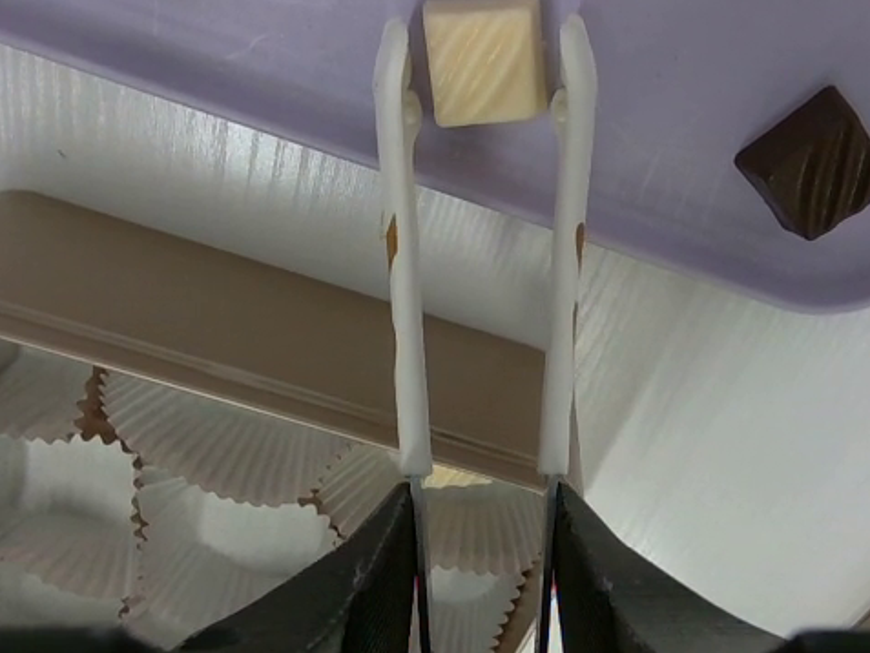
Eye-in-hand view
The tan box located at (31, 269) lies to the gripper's left.
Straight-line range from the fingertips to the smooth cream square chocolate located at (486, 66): 3.6 in.
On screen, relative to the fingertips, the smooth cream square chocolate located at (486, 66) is higher.
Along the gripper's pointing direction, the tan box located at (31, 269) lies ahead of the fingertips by 1.9 in.
